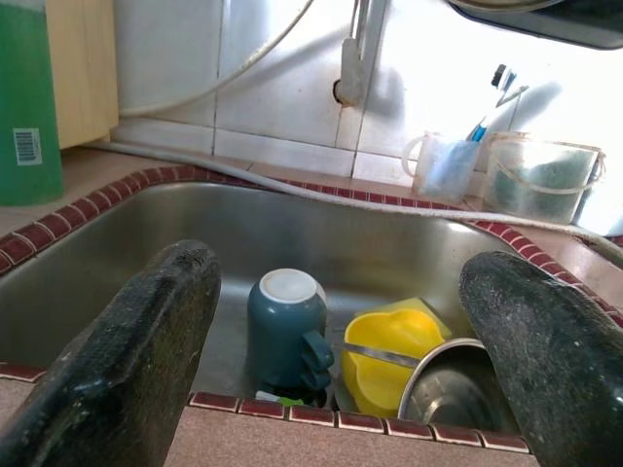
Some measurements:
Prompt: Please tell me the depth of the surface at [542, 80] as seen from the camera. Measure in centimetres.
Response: Around 48.8 centimetres

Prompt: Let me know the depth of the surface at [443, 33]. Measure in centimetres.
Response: Around 47.0 centimetres

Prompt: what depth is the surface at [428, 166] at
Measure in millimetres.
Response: Around 471 millimetres

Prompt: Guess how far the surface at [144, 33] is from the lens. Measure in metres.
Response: Around 0.472 metres

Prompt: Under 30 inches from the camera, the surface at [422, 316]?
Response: Yes

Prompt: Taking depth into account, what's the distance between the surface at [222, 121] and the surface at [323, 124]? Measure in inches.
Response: Around 5.2 inches

